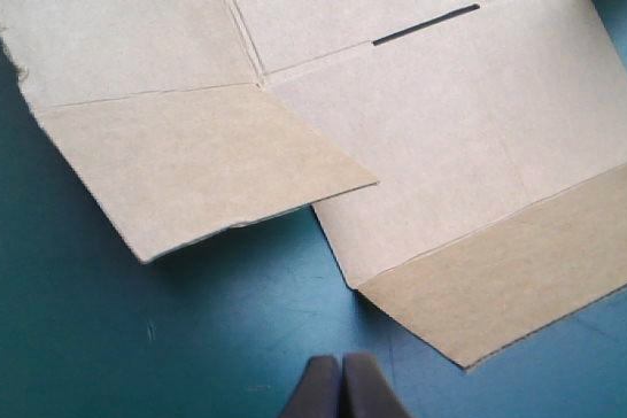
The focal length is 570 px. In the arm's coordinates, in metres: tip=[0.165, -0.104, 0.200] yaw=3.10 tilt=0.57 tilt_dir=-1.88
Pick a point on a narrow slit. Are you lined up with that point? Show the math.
Narrow slit: pixel (392, 37)
Going straight down, the gripper lands at: (289, 375)
Offset right in the image ≈ 0.052 m
Offset up in the image ≈ 0.164 m
Image right, in the arm's axes = (cos(yaw), sin(yaw)) = (cos(3.10), sin(3.10)) = (-0.999, 0.042)
Image up, in the arm's axes = (-sin(yaw), cos(yaw)) = (-0.042, -0.999)
Move = offset right × image right + offset up × image up = 0.052 × (-0.999, 0.042) + 0.164 × (-0.042, -0.999) = (-0.059, -0.162) m
Target = tip + move = (0.165, -0.104) + (-0.059, -0.162) = (0.106, -0.266) m
Distance to move = √((-0.059)² + (-0.162)²) = 0.172 m
Lined up (within 0.02 m)? 0.172 ≥ 0.02, so no
